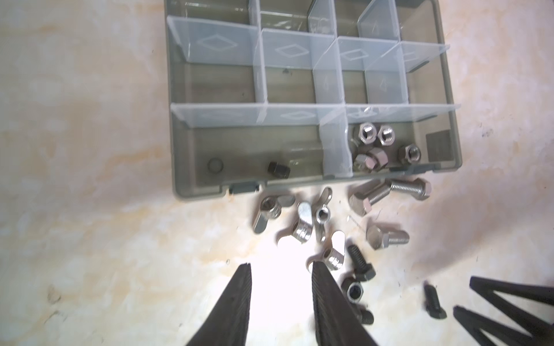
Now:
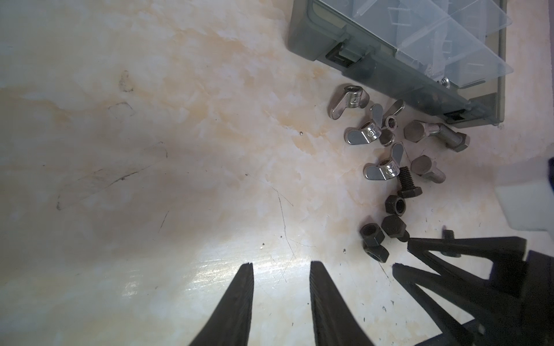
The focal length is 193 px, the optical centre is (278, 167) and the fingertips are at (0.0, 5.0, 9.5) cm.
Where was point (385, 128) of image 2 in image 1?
[317, 223]
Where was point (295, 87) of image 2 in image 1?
[211, 220]
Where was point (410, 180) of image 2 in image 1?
[362, 259]
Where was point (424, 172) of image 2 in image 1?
[377, 246]
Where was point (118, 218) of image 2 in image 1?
out of view
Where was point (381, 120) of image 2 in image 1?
[310, 217]
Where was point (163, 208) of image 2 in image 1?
out of view
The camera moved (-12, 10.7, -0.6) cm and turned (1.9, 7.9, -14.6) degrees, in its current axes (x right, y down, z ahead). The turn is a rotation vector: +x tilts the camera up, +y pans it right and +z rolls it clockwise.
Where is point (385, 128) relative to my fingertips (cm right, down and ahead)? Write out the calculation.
In image 1: (317, 223)
Lens distortion: small
Without the rotation = (317, 223) rotated by (-1.9, -7.9, 14.6) degrees = (274, 234)
Parallax in x = 274 - 385 = -111 px
Pixels from centre = 274 - 278 = -4 px
Depth = (focal length * move right - pixels from centre * move ahead) / parallax = (193 * (-12) - (-4) * (-0.6)) / (-111) = (-2316 - 2.4) / (-111) = -2318.4 / (-111) = 20.9 cm
Right of the camera: about 11.7 cm
Down from the camera: about -3.9 cm
From the fingertips = (right, down, depth) - fingertips = (11.7, -3.9, 20.9) - (0.0, 5.0, 9.5) = (11.7, -8.9, 11.4) cm
Between the fingers? no
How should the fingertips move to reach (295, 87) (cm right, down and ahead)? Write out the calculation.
In image 1: (211, 220)
Lens distortion: small
Without the rotation = (211, 220) rotated by (-1.9, -7.9, 14.6) degrees = (166, 207)
Parallax in x = 166 - 295 = -129 px
Pixels from centre = 166 - 278 = -112 px
Depth = (focal length * move right - pixels from centre * move ahead) / parallax = (193 * (-12) - (-112) * (-0.6)) / (-129) = (-2316 - 67.2) / (-129) = -2383.2 / (-129) = 18.5 cm
Right of the camera: about 1.6 cm
Down from the camera: about -7.2 cm
From the fingertips = (right, down, depth) - fingertips = (1.6, -7.2, 18.5) - (0.0, 5.0, 9.5) = (1.6, -12.2, 9.0) cm
Between the fingers? no
